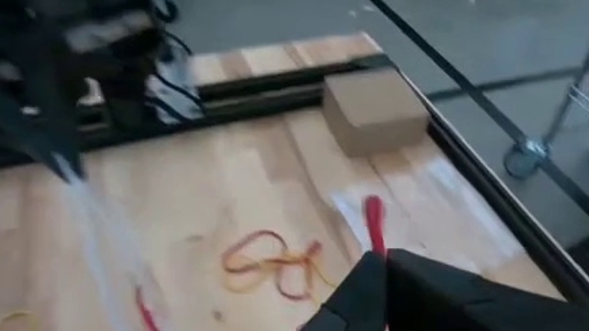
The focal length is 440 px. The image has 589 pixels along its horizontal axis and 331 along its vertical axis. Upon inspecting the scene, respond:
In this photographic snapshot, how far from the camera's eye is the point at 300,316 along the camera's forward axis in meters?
0.399

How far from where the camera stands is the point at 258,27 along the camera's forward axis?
7.763 ft

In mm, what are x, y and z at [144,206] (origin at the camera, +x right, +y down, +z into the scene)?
(-163, 46, 499)

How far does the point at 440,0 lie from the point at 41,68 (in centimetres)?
276.8

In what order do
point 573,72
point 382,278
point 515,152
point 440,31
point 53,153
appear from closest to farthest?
point 382,278, point 53,153, point 515,152, point 573,72, point 440,31

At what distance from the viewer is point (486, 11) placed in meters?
2.546

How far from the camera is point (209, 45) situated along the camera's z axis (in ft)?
7.347

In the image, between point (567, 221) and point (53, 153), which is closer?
point (53, 153)

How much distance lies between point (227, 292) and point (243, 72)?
1.247ft

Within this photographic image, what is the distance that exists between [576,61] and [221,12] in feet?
6.208

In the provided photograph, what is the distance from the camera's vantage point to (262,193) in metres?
0.512

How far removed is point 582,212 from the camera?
54.81 inches

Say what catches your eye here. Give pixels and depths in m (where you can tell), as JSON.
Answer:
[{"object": "small brown cardboard box", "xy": [372, 109], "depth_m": 0.544}, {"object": "thin red-orange rubber band", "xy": [372, 224]}]

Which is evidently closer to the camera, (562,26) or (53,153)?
(53,153)

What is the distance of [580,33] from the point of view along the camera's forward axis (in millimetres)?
2365

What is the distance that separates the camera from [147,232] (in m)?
0.473

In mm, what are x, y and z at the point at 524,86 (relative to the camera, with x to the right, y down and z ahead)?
(1079, -374, 1975)

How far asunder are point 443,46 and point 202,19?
1.270 m
